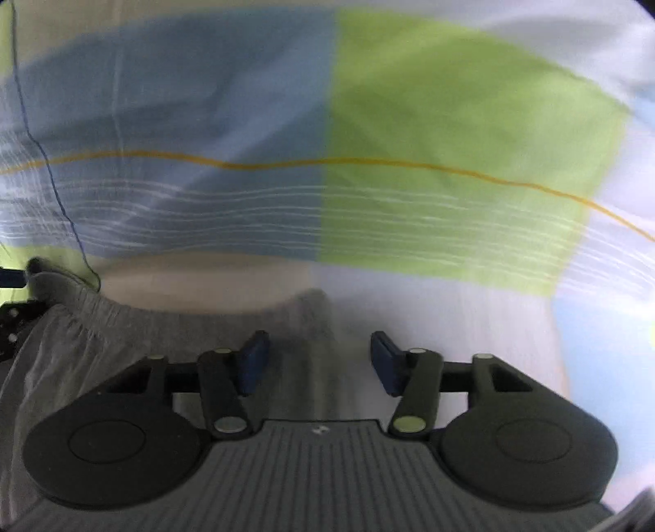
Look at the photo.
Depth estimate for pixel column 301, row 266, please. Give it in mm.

162

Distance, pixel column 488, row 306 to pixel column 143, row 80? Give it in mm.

211

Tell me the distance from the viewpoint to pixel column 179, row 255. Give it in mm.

167

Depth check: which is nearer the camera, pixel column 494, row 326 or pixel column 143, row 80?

pixel column 143, row 80

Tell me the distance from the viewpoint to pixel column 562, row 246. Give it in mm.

146

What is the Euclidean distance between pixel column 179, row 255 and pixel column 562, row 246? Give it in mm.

240

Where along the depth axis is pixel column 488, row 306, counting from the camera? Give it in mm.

146

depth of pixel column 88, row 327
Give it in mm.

143

